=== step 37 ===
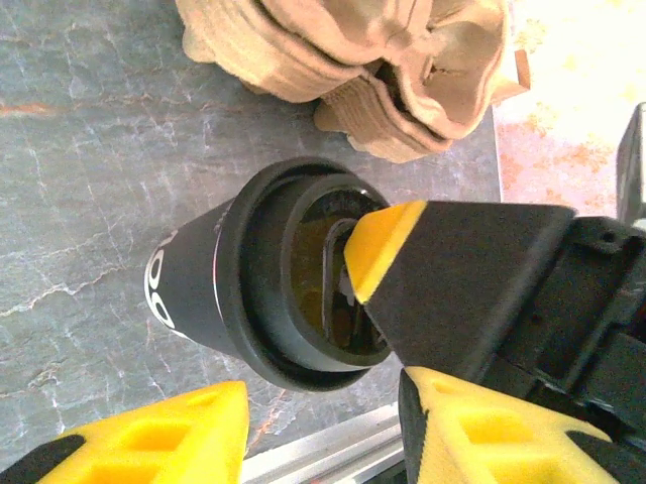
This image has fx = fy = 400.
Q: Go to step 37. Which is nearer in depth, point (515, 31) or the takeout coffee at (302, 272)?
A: That would be the takeout coffee at (302, 272).
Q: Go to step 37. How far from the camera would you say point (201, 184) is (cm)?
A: It's about 23.9 centimetres away.
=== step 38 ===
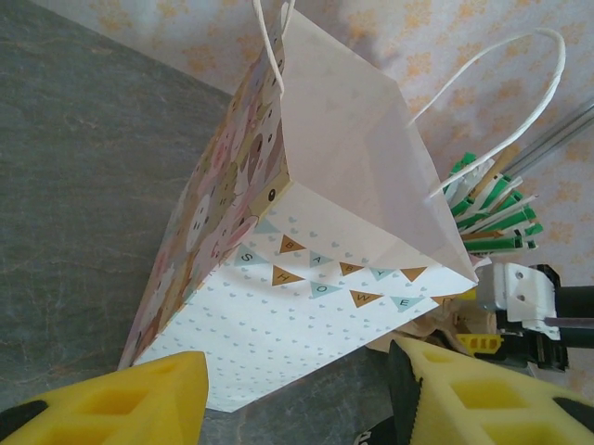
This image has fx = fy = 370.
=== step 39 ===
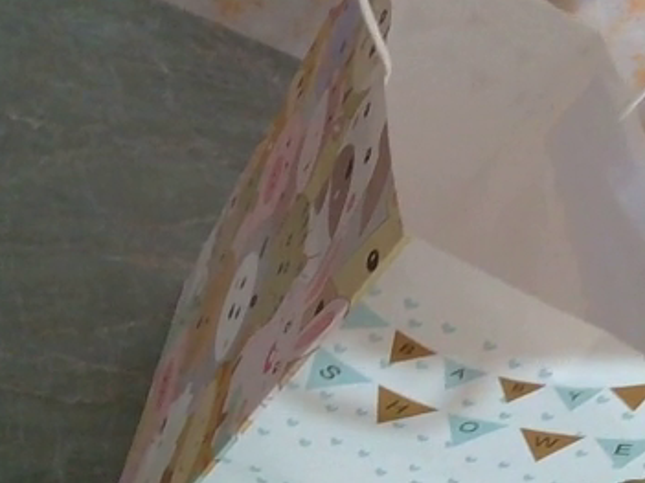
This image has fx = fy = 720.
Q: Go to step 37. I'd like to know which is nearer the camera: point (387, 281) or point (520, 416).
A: Pretty sure it's point (520, 416).
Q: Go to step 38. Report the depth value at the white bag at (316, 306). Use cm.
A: Approximately 19.7 centimetres.
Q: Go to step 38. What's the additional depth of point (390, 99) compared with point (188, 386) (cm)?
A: Around 19.5 centimetres, I think.
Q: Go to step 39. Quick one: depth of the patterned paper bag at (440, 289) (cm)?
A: Approximately 16.0 centimetres.
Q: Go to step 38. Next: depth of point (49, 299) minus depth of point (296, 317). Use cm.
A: 10.9 centimetres behind.
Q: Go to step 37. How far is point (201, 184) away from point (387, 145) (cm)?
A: Roughly 13.0 centimetres in a straight line.
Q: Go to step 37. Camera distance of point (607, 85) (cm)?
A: 55.8 centimetres, roughly.
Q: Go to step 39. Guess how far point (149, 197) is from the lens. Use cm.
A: About 51.2 centimetres from the camera.
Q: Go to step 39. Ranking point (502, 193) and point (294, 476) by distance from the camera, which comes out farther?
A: Point (294, 476) is the farther one.
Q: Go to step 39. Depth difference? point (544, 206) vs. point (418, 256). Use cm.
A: Around 3.7 centimetres, I think.
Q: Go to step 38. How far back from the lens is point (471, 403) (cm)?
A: Depth: 7.0 centimetres.
